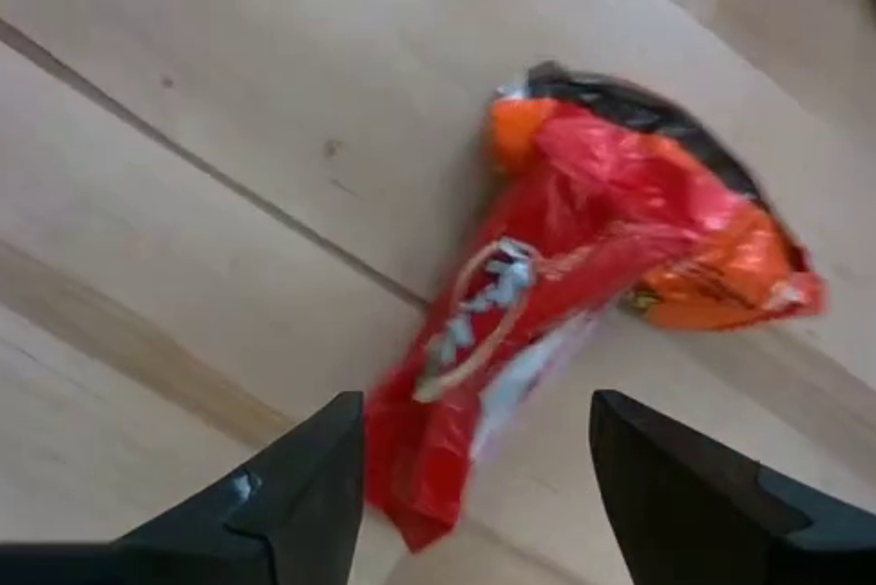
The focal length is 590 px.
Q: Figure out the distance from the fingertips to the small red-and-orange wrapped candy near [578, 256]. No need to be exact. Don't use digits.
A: three centimetres
